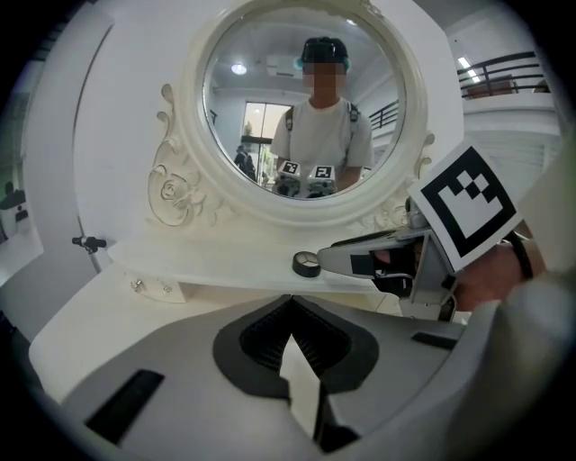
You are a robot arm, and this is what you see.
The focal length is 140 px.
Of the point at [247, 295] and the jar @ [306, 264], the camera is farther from the point at [247, 295].
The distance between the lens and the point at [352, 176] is 0.260 m.
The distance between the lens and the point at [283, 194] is 0.263 m.
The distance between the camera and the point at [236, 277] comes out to 0.181 m.
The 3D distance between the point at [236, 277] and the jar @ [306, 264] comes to 0.106 m.
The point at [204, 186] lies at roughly 0.230 m from the camera.
